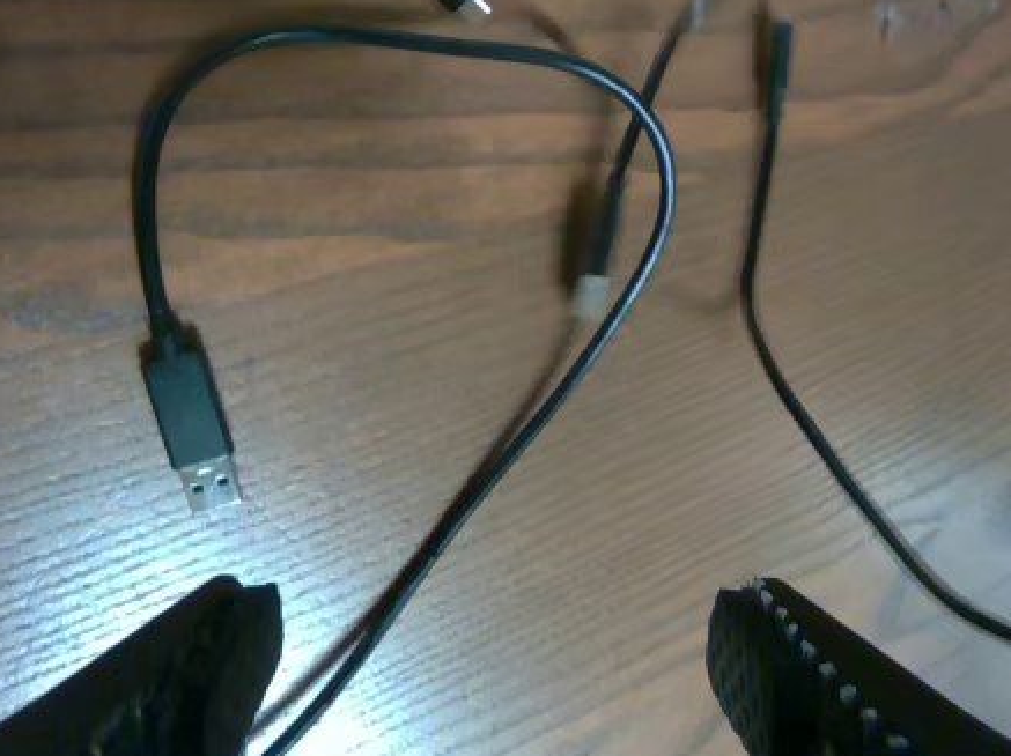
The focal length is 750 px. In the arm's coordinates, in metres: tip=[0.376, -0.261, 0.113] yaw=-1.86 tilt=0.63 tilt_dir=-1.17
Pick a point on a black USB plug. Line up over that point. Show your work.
Black USB plug: at (176, 366)
Going straight down, the gripper lands at: (273, 454)
Error right in the image: about -0.024 m
Error up in the image: about 0.024 m
Image right, in the arm's axes = (cos(yaw), sin(yaw)) = (cos(-1.86), sin(-1.86)) = (-0.285, -0.958)
Image up, in the arm's axes = (-sin(yaw), cos(yaw)) = (0.958, -0.285)
Move = error right * image right + error up * image up = -0.024 * (-0.285, -0.958) + 0.024 * (0.958, -0.285) = (0.030, 0.016) m
New position = tip + move = (0.376, -0.261) + (0.030, 0.016) = (0.406, -0.245) m
Length of the move = sqrt(0.030^2 + 0.016^2) = 0.034 m
Lined up already (within 0.02 m)? 0.034 >= 0.02, so no
